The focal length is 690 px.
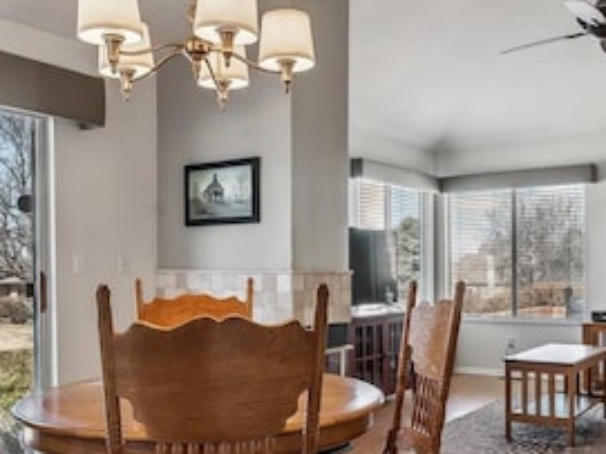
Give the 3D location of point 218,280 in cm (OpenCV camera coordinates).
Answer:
(-50, 33, 411)

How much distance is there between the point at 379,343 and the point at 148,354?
441 cm

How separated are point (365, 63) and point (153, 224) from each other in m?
2.05

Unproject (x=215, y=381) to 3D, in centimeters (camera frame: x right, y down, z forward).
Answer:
(-17, 30, 133)

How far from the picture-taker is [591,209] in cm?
668

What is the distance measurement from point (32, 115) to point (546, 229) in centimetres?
509

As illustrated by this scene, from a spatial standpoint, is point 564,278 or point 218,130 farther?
point 564,278

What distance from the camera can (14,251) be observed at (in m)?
3.78

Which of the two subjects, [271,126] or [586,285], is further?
[586,285]

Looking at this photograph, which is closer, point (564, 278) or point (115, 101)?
point (115, 101)

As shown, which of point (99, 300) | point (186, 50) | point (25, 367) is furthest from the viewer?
point (25, 367)

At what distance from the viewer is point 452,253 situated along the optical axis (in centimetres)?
752

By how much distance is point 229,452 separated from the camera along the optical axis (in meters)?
1.39

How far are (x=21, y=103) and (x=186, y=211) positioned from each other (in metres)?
1.11

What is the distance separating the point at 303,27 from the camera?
237 cm

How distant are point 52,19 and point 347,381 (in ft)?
8.71

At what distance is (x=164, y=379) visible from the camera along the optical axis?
1.31 meters

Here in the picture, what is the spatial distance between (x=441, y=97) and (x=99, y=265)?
3.46 meters

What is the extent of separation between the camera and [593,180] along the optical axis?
6.60m

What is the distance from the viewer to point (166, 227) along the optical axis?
4.41 meters

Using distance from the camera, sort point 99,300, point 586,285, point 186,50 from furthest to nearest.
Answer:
point 586,285
point 186,50
point 99,300

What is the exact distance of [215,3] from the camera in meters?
2.09

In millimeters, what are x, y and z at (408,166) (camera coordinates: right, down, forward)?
(1076, -594, 7100)
